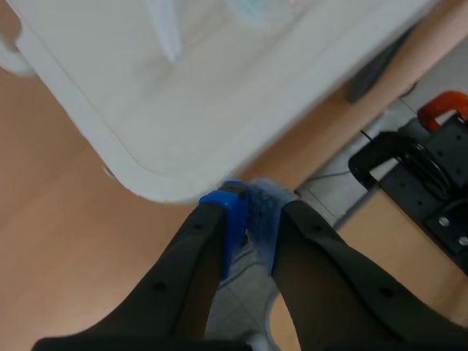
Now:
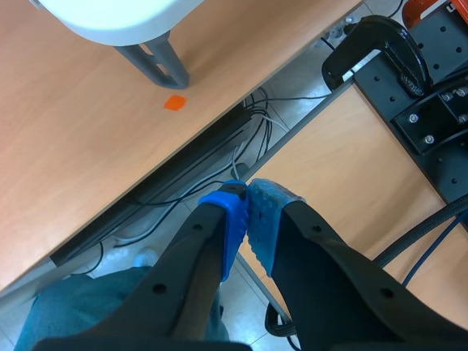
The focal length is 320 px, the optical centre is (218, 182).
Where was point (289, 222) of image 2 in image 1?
on the gripper
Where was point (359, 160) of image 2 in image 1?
[395, 261]
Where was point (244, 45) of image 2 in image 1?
[276, 159]
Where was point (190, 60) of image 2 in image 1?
hidden
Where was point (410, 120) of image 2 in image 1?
[441, 223]
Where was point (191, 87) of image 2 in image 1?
hidden
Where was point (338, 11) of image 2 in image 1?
[358, 125]
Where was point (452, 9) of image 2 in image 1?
[463, 120]
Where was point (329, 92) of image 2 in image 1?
hidden
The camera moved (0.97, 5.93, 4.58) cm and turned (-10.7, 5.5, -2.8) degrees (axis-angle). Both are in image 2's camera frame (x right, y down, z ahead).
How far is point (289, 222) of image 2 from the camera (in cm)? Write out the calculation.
In image 1: it moves with the camera, so can't triangulate
Depth ~ 9.7 cm
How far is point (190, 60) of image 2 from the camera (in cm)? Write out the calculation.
In image 1: hidden, so can't triangulate
Depth ~ 41.0 cm
